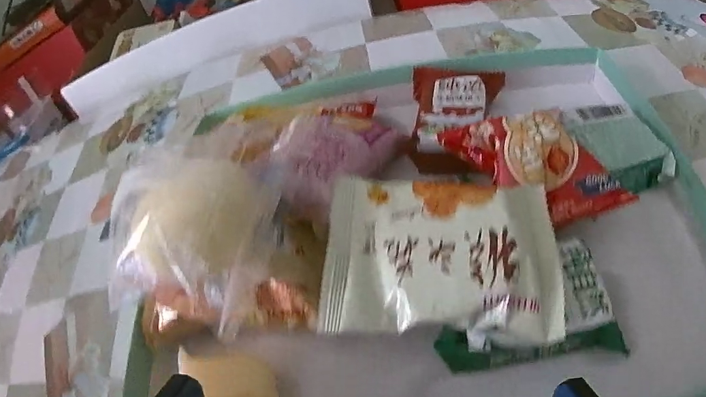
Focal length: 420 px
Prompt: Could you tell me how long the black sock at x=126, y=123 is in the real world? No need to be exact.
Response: no black sock visible

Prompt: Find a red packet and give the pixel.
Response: x=538, y=157

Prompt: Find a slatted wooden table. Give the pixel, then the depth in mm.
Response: slatted wooden table not found

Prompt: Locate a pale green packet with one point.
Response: x=442, y=266

